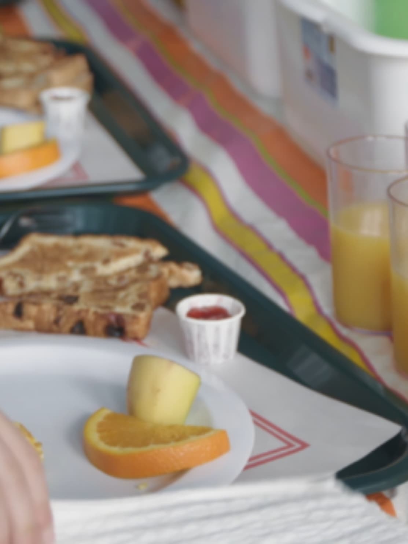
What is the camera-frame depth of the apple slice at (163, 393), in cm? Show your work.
Opposite edges: (127, 386), (200, 386)
Actual size across the line of sight ≈ 4.2 cm
Size in pixels = 200 − 127 = 73 px
Focal length ≈ 1950 px
Distance = focal length × actual size / size in pixels = 1950 × 4.2 / 73 = 112.2 cm
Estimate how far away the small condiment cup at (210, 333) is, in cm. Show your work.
Opposite edges: (211, 293), (211, 365)
Actual size across the line of sight ≈ 4.4 cm
Size in pixels = 365 − 293 = 72 px
Distance = focal length × actual size / size in pixels = 1950 × 4.4 / 72 = 119.2 cm
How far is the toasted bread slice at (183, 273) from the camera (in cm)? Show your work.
Opposite edges: (163, 272), (201, 269)
Actual size across the line of sight ≈ 2.5 cm
Size in pixels = √((201 − 163)² + (272 − 269)²) = 38 px
Distance = focal length × actual size / size in pixels = 1950 × 2.5 / 38 = 128.3 cm
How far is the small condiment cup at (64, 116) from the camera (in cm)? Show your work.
Opposite edges: (64, 87), (64, 140)
Actual size across the line of sight ≈ 4.4 cm
Size in pixels = 140 − 87 = 53 px
Distance = focal length × actual size / size in pixels = 1950 × 4.4 / 53 = 161.9 cm
